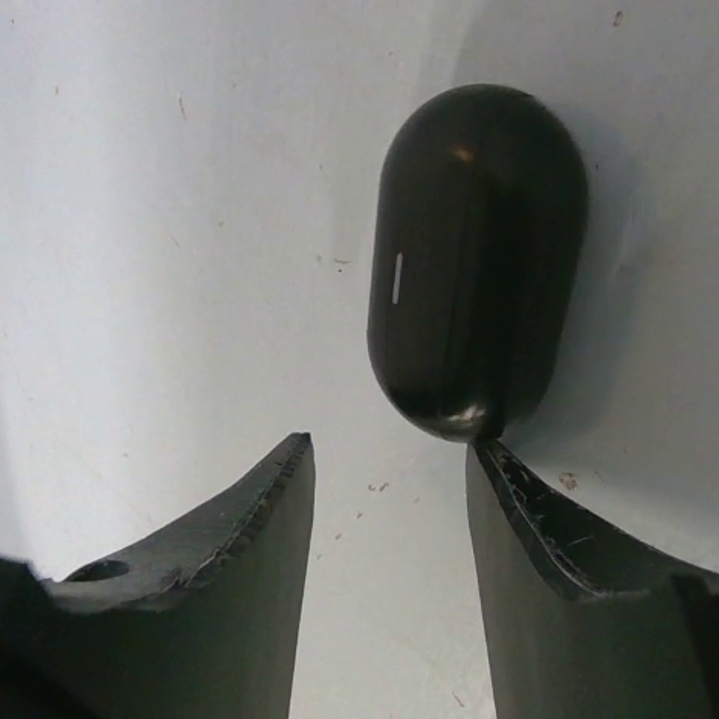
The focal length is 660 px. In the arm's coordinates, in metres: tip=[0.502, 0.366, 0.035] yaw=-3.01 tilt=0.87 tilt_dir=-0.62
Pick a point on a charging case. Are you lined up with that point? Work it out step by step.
Charging case: at (478, 260)
Where the gripper would land if it went straight down: (430, 424)
Error right in the image: about 0.028 m
Error up in the image: about 0.047 m
Image right, in the arm's axes = (cos(yaw), sin(yaw)) = (cos(-3.01), sin(-3.01)) = (-0.991, -0.131)
Image up, in the arm's axes = (-sin(yaw), cos(yaw)) = (0.131, -0.991)
Move = error right * image right + error up * image up = 0.028 * (-0.991, -0.131) + 0.047 * (0.131, -0.991) = (-0.022, -0.050) m
New position = tip + move = (0.502, 0.366) + (-0.022, -0.050) = (0.480, 0.316) m
Distance to move = sqrt((-0.022)^2 + (-0.050)^2) = 0.055 m
Lined up (within 0.02 m)? 0.055 >= 0.02, so no
